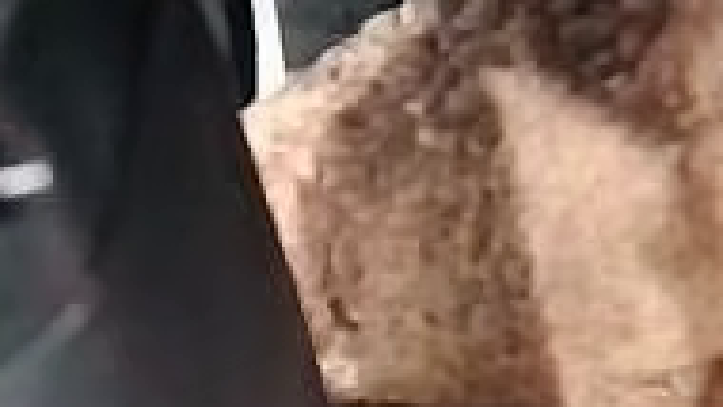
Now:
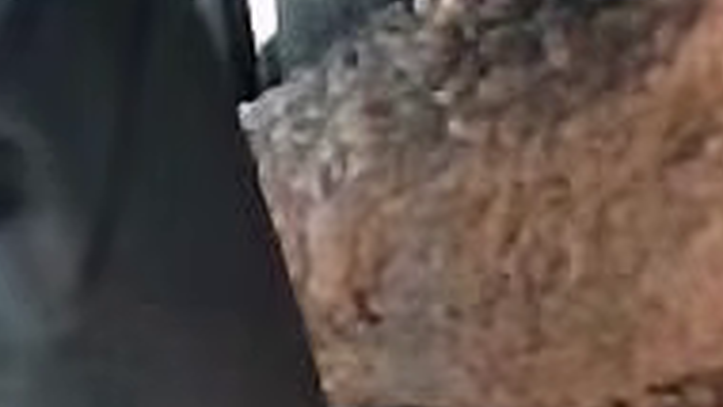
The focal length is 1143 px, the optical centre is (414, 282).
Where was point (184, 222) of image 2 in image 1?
on the gripper
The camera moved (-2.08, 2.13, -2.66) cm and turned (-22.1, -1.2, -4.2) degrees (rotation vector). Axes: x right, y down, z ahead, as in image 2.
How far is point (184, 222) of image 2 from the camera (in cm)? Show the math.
Same point in image 1: it moves with the camera, so can't triangulate
Depth ~ 6.1 cm
